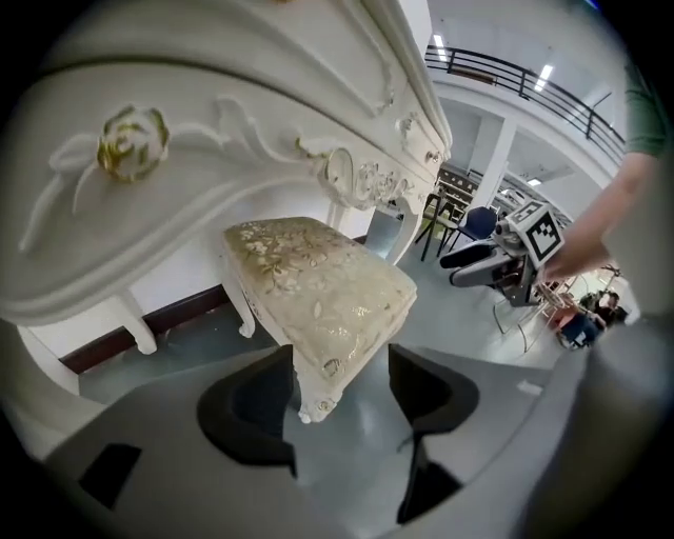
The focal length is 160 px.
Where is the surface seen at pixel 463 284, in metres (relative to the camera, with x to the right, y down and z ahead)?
(0.180, 0.022, 0.196)

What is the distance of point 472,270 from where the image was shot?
0.613 ft

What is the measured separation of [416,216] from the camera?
57.4 centimetres

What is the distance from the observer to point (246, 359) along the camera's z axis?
0.061 metres

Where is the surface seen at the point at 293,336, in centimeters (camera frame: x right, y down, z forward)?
(-5.1, 7.3, 16.4)

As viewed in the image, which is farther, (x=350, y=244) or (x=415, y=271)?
(x=415, y=271)

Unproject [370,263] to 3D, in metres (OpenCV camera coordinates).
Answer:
(0.058, -0.012, 0.293)

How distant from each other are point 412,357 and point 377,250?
147.4 cm

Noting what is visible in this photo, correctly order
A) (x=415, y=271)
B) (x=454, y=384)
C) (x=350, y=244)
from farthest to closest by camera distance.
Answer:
(x=415, y=271) → (x=350, y=244) → (x=454, y=384)

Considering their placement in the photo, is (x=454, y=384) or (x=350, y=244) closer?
(x=454, y=384)

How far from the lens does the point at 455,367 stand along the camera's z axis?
5.0 cm

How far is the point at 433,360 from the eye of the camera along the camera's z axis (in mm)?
60

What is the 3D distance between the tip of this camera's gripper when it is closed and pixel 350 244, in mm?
248

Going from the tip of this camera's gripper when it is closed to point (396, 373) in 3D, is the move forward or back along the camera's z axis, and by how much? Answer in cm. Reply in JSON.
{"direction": "back", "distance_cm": 3.5}

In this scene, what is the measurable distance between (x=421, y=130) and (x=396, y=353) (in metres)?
0.364

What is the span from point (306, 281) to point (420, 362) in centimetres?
18.6

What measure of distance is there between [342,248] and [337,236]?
0.053 m

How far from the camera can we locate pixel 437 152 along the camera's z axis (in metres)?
0.318

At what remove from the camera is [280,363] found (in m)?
0.068

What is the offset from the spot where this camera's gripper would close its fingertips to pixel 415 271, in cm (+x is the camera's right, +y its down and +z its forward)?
(68.1, -4.3, 124.9)

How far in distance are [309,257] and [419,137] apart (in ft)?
1.023

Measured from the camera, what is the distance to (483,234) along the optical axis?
65.15 inches

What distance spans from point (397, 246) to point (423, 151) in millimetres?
435

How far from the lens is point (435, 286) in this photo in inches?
48.35

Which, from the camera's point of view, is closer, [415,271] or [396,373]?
[396,373]

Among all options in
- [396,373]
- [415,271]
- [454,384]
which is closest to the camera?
[454,384]
